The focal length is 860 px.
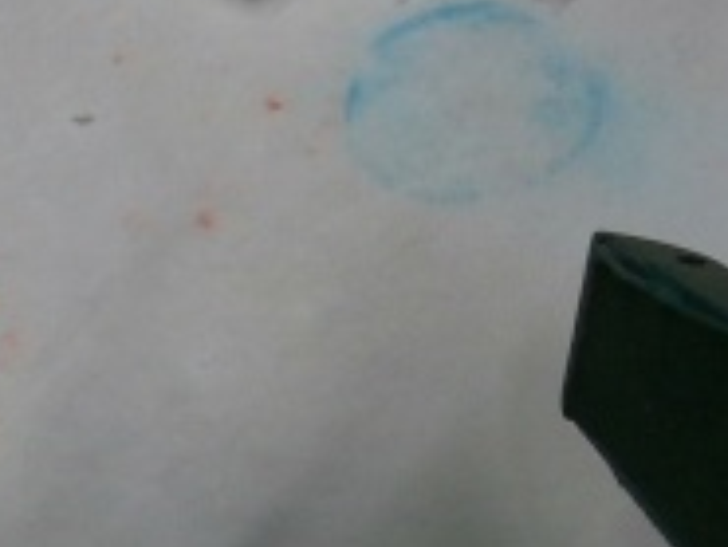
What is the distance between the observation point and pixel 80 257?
0.516ft

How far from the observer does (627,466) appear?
0.322ft

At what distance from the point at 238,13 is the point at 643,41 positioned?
0.081 m

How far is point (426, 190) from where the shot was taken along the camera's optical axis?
15.4cm

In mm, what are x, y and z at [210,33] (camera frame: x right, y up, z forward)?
(-34, 52, 186)

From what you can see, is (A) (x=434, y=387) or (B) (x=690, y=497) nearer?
(B) (x=690, y=497)

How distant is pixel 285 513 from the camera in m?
0.125

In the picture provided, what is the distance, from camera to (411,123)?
16.4 cm

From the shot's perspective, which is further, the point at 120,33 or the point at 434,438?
the point at 120,33

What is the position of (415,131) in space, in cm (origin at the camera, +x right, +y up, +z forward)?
(0.9, 2.6, 16.2)

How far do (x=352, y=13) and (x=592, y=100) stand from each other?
53 mm

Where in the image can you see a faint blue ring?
(478, 96)

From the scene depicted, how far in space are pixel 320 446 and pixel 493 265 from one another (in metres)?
0.041

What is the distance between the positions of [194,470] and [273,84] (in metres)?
0.082

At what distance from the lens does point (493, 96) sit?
0.539 feet

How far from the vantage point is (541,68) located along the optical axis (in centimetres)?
16.6

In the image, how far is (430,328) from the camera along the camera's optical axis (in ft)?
0.456

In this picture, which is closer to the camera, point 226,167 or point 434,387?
point 434,387
